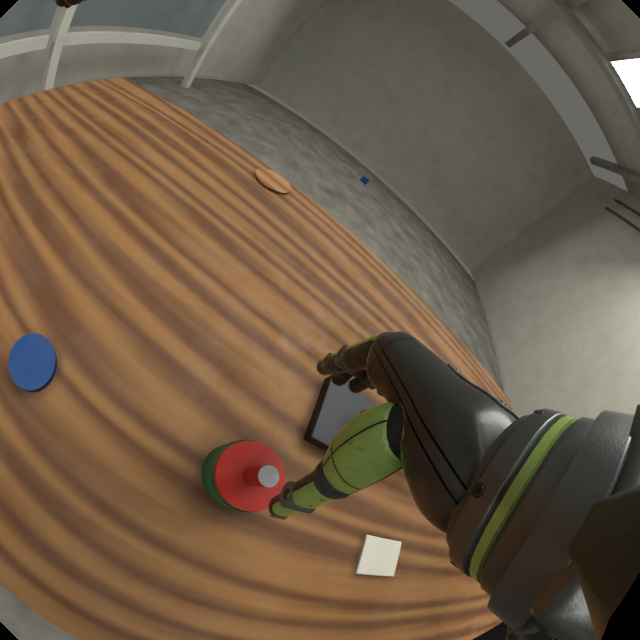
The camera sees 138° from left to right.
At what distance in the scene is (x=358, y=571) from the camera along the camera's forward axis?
0.751 ft

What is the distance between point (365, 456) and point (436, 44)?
719.1 centimetres

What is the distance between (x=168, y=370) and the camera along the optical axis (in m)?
0.249

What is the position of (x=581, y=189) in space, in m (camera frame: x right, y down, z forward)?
(6.580, -3.284, 3.716)

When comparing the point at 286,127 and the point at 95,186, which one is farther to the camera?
the point at 286,127

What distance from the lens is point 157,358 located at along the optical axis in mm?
247

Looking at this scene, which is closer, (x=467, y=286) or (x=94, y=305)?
(x=94, y=305)

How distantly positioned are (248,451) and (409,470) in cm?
17.9

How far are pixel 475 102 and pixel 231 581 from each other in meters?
7.158

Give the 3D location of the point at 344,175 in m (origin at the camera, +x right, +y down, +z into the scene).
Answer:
(0.395, -2.328, 3.825)

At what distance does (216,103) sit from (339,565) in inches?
179.07

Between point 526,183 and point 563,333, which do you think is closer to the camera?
point 563,333

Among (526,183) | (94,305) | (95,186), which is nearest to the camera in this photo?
(94,305)

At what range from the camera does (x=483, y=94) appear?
3.528 m

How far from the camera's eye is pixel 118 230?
0.278 metres

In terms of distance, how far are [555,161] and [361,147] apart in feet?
16.315

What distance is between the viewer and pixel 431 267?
398.6 cm

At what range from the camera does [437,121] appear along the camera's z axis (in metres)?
4.371

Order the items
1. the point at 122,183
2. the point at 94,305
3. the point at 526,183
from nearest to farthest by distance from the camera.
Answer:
the point at 94,305, the point at 122,183, the point at 526,183

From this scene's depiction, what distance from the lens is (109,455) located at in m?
0.168

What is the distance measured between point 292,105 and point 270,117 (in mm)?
2257

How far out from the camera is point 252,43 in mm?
3147

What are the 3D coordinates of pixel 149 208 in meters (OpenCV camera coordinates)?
(-0.265, -0.174, 0.328)
